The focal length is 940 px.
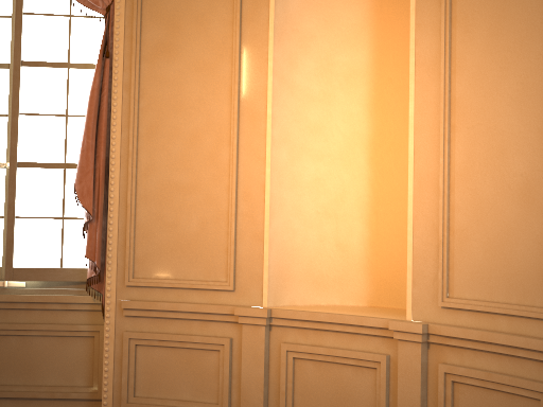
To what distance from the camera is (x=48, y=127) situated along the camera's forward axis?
19.2 feet

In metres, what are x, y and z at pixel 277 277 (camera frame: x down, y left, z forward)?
(0.41, -0.03, 5.24)

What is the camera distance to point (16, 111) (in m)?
5.81

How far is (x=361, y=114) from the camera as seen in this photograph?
5.36m

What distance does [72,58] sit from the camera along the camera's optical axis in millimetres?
5873

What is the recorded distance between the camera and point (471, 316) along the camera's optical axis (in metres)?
4.28

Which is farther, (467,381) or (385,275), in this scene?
(385,275)

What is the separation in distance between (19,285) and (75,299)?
0.36 m

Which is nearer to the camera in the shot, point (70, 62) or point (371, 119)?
point (371, 119)

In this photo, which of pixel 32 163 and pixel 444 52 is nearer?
pixel 444 52

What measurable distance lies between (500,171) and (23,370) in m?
3.29

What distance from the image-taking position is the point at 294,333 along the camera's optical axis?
200 inches

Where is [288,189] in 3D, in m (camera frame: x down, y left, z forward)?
(-0.08, -0.10, 5.30)

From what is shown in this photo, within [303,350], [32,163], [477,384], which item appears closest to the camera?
[477,384]

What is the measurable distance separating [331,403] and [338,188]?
122 centimetres

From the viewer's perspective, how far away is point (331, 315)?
488 centimetres

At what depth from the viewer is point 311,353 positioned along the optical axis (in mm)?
4995

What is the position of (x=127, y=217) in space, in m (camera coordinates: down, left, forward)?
(0.08, 0.83, 5.56)

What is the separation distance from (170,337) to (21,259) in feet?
3.59

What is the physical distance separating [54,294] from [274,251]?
151 centimetres

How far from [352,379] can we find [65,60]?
2664 mm

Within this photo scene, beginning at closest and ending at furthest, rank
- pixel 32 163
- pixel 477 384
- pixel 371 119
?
pixel 477 384 < pixel 371 119 < pixel 32 163

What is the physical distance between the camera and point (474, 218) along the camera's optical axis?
168 inches
